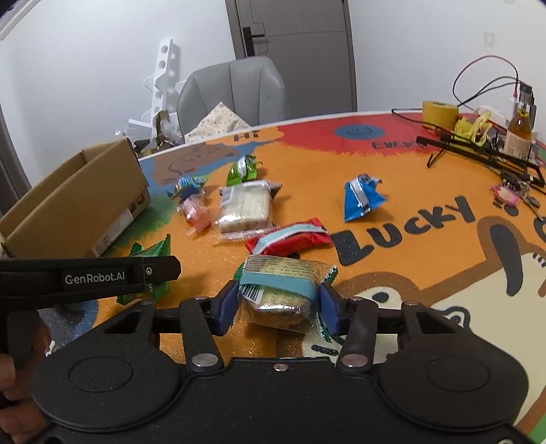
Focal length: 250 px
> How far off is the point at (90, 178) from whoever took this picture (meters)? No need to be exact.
That's 0.22 meters.
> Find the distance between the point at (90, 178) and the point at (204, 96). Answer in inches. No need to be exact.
About 36 inches.
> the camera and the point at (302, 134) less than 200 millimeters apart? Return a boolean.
false
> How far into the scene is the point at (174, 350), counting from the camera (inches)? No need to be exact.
That's 6 inches.
